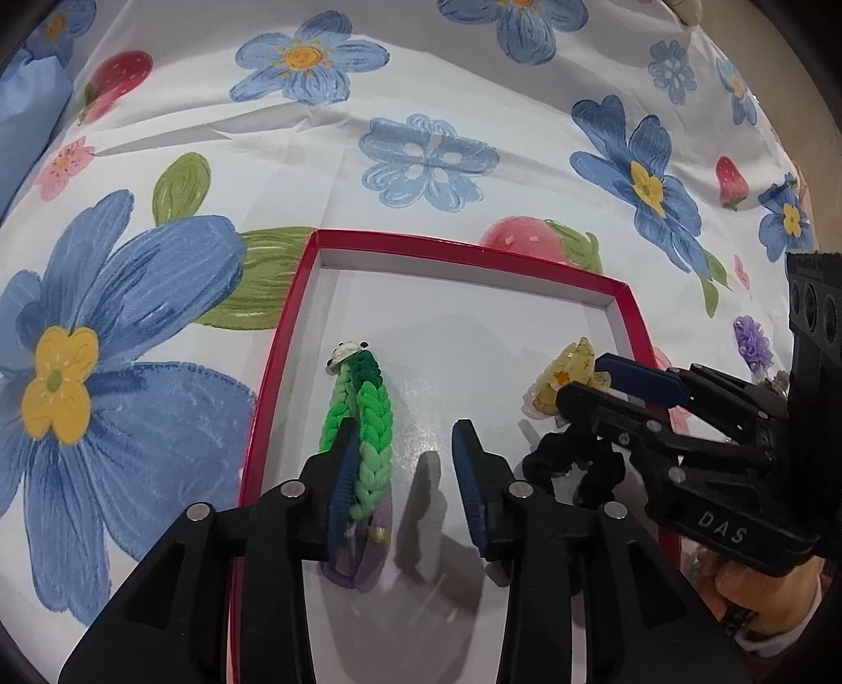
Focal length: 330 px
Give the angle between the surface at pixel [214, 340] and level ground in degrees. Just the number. 0
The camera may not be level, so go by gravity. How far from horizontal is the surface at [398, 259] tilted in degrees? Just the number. 63
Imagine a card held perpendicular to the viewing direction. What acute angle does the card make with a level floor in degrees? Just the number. 31
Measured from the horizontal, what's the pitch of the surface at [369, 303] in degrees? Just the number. 5
